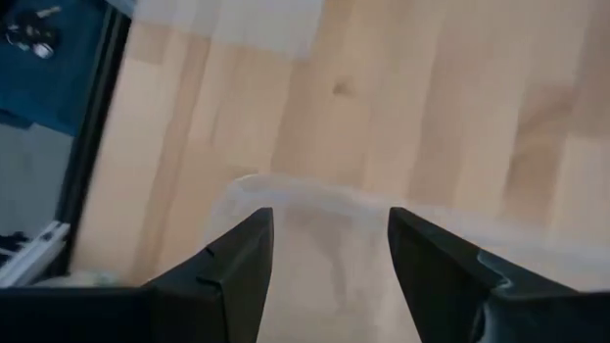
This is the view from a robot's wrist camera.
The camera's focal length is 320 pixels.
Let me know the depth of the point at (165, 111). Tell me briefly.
Roughly 34.2 cm.
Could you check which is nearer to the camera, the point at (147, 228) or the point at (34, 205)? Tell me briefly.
The point at (147, 228), I think.
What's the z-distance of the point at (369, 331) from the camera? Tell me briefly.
Roughly 31.6 cm.
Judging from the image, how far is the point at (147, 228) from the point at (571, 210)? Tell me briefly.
About 43.0 cm apart.
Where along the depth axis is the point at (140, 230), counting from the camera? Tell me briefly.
It's roughly 33.6 cm from the lens.
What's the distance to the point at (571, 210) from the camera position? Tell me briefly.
Roughly 31.2 cm.
